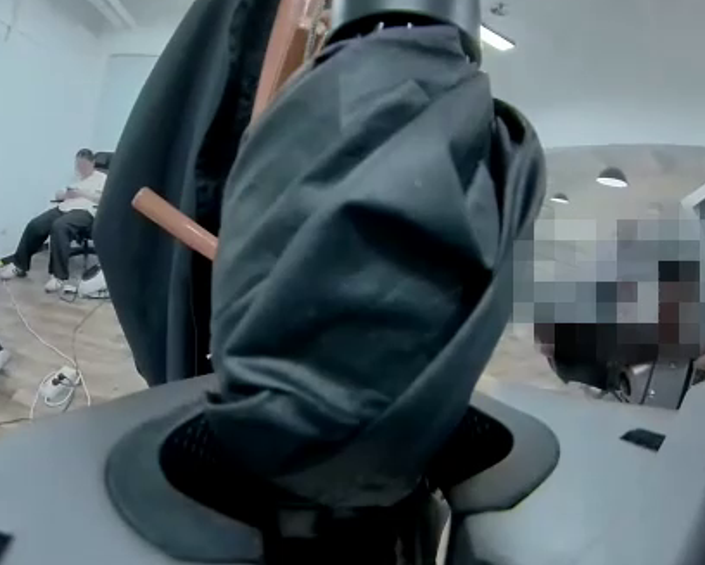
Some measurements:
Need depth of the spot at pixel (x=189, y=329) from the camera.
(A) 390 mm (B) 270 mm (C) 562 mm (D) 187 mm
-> B
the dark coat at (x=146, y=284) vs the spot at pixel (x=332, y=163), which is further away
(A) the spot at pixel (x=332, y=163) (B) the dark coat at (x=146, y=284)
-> B
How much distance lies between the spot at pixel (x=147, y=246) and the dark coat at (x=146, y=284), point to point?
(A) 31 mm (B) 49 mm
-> B
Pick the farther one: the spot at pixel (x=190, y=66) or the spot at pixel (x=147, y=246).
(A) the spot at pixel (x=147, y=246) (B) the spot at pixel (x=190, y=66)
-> A
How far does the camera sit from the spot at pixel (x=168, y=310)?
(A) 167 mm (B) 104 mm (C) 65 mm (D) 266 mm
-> D
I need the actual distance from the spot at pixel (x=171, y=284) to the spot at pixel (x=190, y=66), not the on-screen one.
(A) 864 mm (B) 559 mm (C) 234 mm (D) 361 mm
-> C
